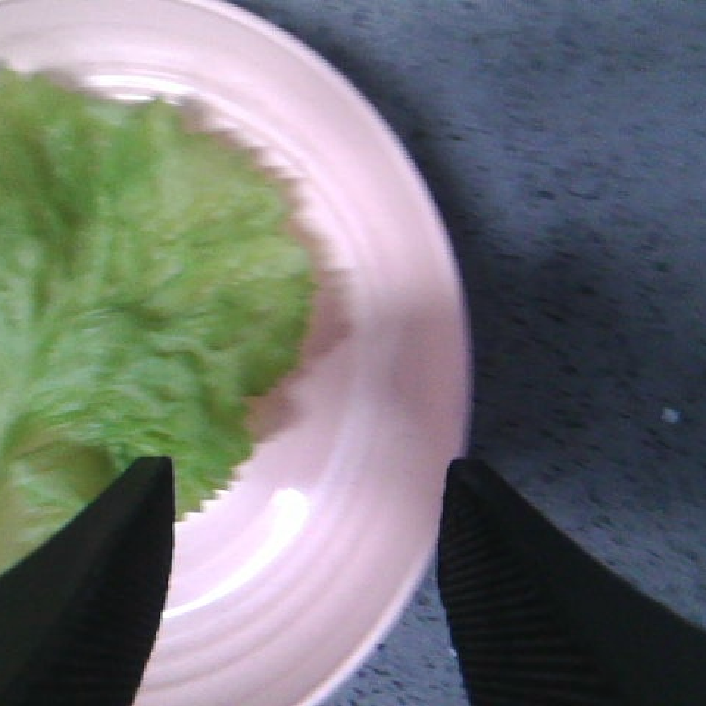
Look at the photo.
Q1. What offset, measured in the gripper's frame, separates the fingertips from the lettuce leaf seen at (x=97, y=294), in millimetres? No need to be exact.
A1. Left by 55 mm, up by 11 mm and forward by 81 mm.

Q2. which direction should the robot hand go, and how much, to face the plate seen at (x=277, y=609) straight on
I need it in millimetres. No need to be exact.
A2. Left by 8 mm and down by 68 mm.

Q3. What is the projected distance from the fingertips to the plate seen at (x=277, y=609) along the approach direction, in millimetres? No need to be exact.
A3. 54 mm.

